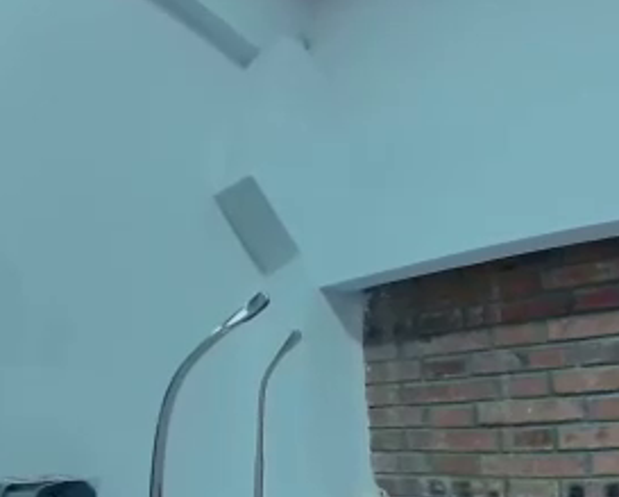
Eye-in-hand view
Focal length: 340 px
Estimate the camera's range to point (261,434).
It's about 731 millimetres away.
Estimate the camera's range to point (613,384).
It's about 457 millimetres away.
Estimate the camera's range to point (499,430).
It's about 581 millimetres away.
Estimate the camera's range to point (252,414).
It's about 778 millimetres away.
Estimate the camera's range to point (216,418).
It's about 721 millimetres away.
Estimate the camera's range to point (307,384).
It's about 758 millimetres away.
